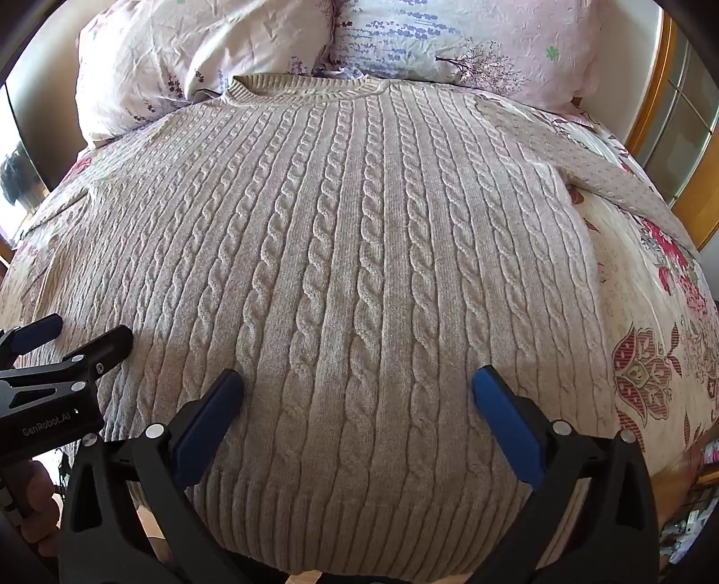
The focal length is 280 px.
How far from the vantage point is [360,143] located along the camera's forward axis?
19.8 centimetres

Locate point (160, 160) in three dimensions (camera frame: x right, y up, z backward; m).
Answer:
(-0.210, 0.138, -0.212)

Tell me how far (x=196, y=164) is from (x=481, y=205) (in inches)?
9.12

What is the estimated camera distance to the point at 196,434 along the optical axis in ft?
0.216

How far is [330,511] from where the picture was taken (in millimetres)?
79

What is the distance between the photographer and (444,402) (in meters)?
0.101

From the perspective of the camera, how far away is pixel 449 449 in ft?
0.298

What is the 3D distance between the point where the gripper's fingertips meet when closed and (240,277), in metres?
0.076

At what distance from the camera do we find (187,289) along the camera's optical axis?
128 mm

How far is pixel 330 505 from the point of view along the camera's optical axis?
80mm

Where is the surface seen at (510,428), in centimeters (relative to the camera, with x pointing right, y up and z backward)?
(4.9, -4.5, -7.3)

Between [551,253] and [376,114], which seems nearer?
[551,253]

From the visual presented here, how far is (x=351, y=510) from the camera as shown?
7.9cm

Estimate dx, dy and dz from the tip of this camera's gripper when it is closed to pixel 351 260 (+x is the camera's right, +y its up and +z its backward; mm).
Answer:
(-5, 52, -7)

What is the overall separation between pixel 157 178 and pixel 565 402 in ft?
1.102

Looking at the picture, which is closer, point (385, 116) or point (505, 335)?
point (505, 335)

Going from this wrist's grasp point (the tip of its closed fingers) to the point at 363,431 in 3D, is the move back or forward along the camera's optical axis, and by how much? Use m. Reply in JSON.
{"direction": "back", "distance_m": 0.033}

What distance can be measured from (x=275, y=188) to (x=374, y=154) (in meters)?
0.078

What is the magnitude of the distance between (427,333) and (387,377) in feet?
0.086

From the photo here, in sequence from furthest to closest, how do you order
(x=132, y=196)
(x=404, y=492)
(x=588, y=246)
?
(x=132, y=196)
(x=588, y=246)
(x=404, y=492)

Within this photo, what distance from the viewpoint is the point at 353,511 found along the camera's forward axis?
0.259ft

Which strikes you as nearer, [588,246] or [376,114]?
[588,246]

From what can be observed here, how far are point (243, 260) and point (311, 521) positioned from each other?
128 mm

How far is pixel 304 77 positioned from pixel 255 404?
0.383m

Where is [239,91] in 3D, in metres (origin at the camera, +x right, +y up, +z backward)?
(-0.163, 0.271, -0.278)

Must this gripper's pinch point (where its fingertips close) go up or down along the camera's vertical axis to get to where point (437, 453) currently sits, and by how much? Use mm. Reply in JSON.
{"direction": "down", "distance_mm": 26}

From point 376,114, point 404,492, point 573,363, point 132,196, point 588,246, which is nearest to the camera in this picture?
point 404,492
